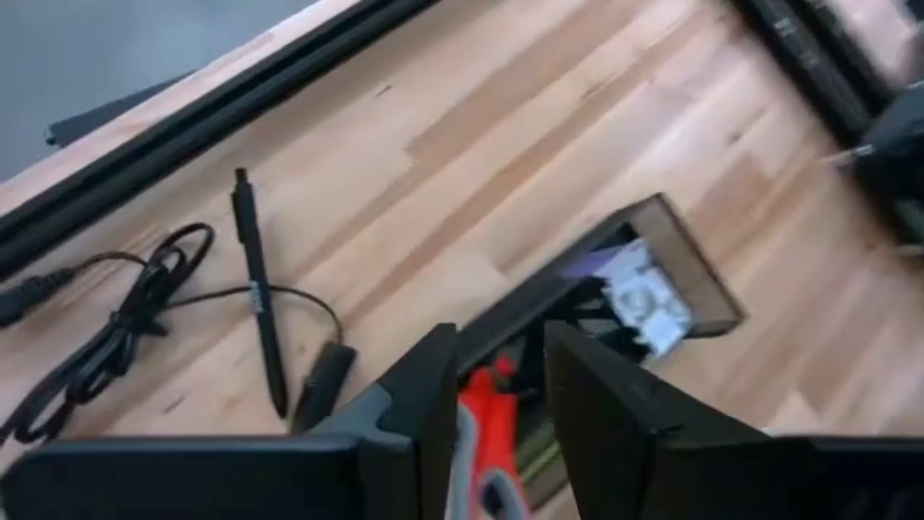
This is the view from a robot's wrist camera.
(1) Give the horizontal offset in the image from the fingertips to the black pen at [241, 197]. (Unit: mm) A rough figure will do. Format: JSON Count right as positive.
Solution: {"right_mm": -144}
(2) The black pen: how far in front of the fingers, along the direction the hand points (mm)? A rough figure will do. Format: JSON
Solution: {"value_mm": 177}
